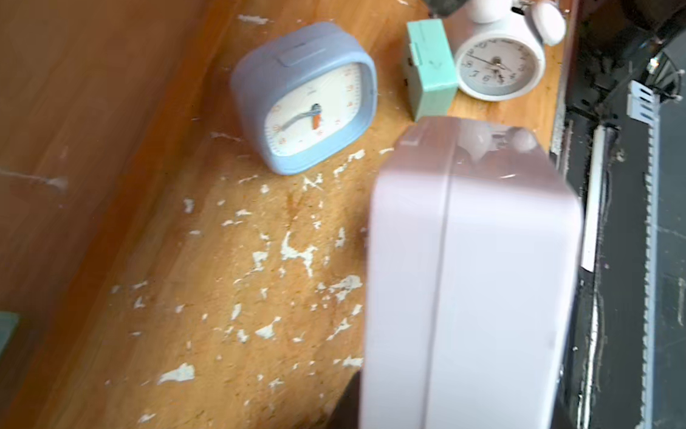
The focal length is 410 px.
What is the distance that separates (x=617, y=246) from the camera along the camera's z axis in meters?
0.341

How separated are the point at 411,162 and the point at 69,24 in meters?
0.369

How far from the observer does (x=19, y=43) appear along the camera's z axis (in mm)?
337

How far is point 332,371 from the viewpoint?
30.5 centimetres

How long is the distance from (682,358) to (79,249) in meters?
0.472

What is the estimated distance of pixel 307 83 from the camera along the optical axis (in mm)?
253

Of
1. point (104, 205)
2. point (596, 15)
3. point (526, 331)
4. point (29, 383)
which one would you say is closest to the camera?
point (526, 331)

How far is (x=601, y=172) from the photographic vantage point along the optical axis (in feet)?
1.174

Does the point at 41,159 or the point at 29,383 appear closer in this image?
the point at 29,383

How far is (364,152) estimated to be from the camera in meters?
0.340

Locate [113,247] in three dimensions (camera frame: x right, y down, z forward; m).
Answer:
(-0.130, 0.015, 0.290)

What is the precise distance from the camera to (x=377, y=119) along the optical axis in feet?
1.141

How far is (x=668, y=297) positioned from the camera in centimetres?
33.4

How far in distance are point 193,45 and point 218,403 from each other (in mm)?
230

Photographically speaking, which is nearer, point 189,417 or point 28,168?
point 189,417

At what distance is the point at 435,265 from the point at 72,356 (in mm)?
273

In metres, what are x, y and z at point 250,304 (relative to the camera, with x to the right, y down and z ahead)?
(-0.057, 0.055, 0.311)
